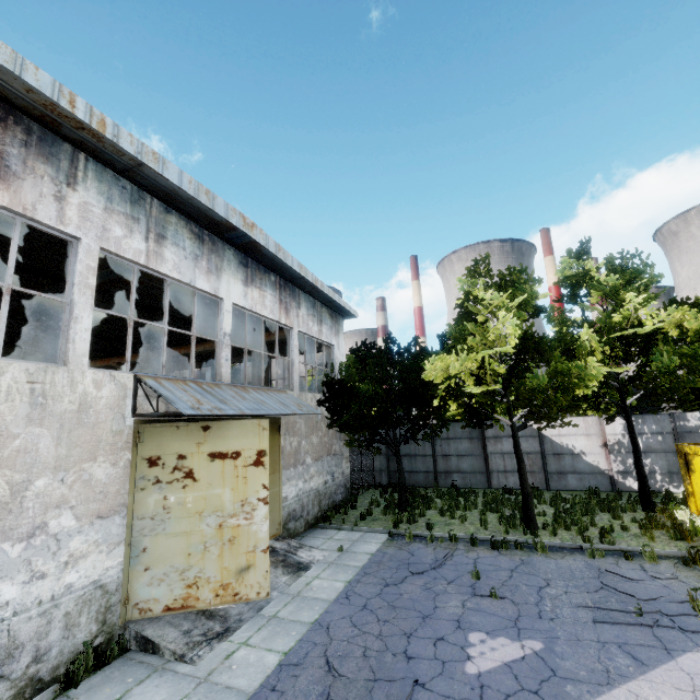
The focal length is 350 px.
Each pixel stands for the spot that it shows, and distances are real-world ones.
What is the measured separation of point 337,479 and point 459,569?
7999 mm

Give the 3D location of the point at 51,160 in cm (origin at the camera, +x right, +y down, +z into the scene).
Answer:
(-576, -367, 677)

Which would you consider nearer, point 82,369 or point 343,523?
point 82,369

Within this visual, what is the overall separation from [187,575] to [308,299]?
1142 centimetres

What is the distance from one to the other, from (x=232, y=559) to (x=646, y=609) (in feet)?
28.2

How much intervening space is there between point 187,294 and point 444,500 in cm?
1510

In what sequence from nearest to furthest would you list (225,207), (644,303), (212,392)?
(212,392), (225,207), (644,303)

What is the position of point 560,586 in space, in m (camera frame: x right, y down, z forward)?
(5.05, 5.68, 8.39)

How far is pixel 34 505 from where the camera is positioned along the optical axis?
5891mm

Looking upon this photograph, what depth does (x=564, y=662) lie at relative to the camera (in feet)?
19.3

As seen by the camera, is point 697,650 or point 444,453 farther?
point 444,453

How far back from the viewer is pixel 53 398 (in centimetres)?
632

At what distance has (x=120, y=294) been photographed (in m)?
15.5

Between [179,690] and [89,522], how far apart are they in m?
3.28

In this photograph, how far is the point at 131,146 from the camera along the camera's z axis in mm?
7613

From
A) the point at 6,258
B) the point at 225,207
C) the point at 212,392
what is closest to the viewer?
the point at 212,392

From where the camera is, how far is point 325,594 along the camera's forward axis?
28.1 ft

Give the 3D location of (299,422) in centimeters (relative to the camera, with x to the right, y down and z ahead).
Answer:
(-205, 293, 1410)

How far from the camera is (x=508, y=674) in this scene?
567cm

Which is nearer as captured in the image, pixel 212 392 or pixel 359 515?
pixel 212 392

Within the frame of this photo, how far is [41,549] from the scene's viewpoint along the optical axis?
5.90 metres

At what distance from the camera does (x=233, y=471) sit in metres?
7.98

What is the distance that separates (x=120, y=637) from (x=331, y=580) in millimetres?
4730
